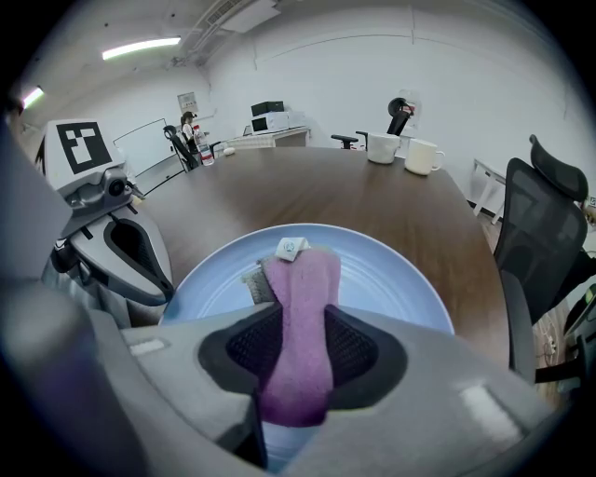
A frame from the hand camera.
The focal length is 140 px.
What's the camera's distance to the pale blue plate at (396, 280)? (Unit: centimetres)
11.8 centimetres.
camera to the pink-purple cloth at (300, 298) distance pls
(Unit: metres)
0.100 metres.
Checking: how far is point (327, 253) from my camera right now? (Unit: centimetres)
11.7 centimetres.
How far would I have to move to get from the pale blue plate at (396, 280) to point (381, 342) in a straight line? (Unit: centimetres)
8.8 centimetres.
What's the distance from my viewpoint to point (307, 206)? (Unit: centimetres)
25.4 centimetres.
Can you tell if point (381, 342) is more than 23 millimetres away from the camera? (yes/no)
Yes.
